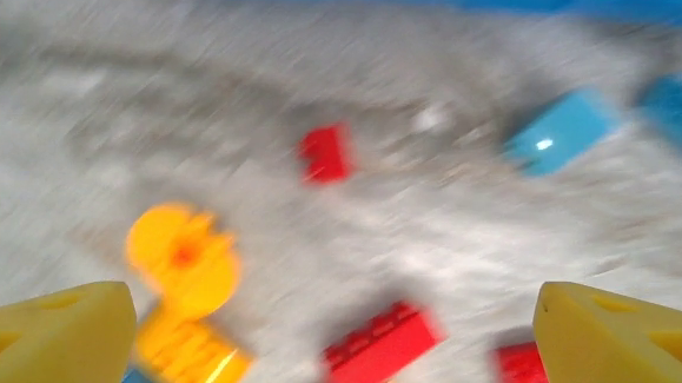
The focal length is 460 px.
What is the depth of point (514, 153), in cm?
29.8
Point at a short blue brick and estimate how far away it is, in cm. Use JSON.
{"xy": [578, 120], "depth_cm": 27.0}
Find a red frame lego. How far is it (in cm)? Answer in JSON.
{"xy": [401, 334], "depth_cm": 24.4}
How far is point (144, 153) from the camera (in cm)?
28.0
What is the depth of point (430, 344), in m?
0.24
